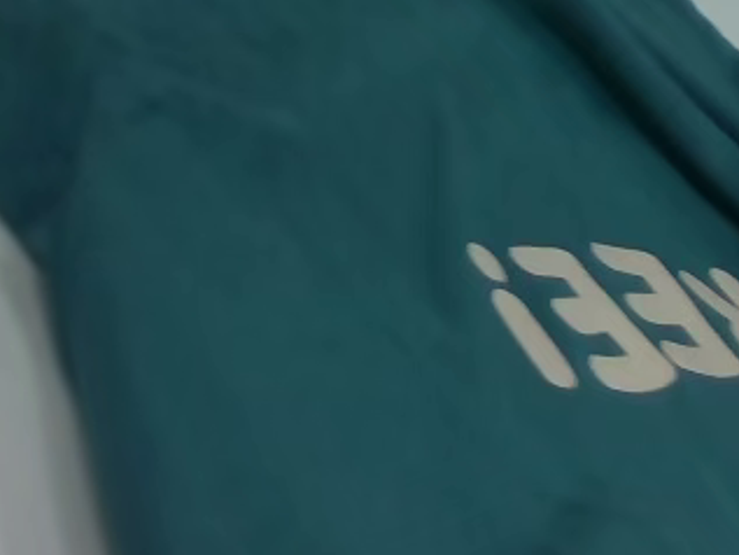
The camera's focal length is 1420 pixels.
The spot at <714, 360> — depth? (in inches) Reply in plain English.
Along the camera's viewing axis, the spot at <714, 360> is 16.3 inches out.
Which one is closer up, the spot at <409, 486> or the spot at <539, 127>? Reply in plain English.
The spot at <409, 486> and the spot at <539, 127> differ in depth, and the closer of them is the spot at <409, 486>.
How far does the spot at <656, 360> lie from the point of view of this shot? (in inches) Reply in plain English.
The range from the camera to the spot at <656, 360> is 15.5 inches.
